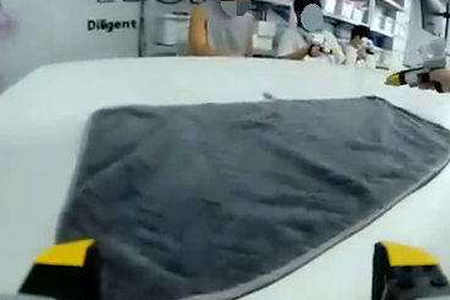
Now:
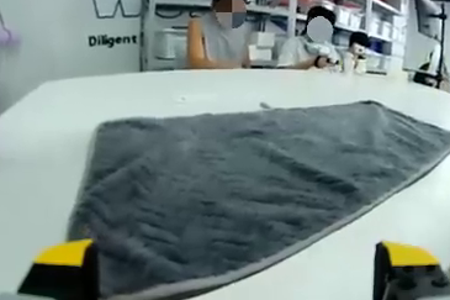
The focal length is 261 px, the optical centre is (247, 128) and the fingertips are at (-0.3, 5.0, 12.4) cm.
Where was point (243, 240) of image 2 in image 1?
[250, 247]
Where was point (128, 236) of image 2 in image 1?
[123, 241]
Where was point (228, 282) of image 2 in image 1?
[235, 297]
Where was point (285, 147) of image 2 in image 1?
[291, 142]
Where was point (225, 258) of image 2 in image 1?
[231, 269]
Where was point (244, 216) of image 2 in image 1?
[251, 219]
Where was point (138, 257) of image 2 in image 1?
[134, 267]
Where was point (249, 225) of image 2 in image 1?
[256, 229]
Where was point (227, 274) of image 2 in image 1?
[234, 288]
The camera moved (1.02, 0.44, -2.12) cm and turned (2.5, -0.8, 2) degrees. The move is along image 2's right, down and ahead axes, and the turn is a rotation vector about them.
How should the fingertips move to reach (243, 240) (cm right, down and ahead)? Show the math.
Same point in image 1: (250, 247)
Lens distortion: significant, but it mostly cancels in the depth
With the camera's turn undone = (250, 247) rotated by (-2.5, 0.8, -2) degrees = (258, 261)
Parallax in y = 261 - 240 = 21 px
Pixels from centre = 261 - 128 = 133 px
Depth = (focal length * move down - pixels from centre * move ahead) / parallax = (261 * 0.44 - 133 * (-2.12)) / 21 = (114.84 - (-281.96)) / 21 = 396.8 / 21 = 18.9 cm
Right of the camera ≈ -0.3 cm
Down from the camera ≈ 8.6 cm
Offset = (right, down, depth) - fingertips = (-0.3, 8.6, 18.9) - (-0.3, 5.0, 12.4) = (0.0, 3.6, 6.5) cm
Would the fingertips close on that exact spot? no
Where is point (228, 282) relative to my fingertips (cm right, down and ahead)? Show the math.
Same point in image 1: (235, 297)
Lens distortion: too large to triangulate
Depth by eye ≈ 14.6 cm
Right of the camera ≈ -1.2 cm
Down from the camera ≈ 9.8 cm
Offset = (right, down, depth) - fingertips = (-1.2, 9.8, 14.6) - (-0.3, 5.0, 12.4) = (-0.9, 4.8, 2.2) cm
Would the fingertips close on that exact spot? no
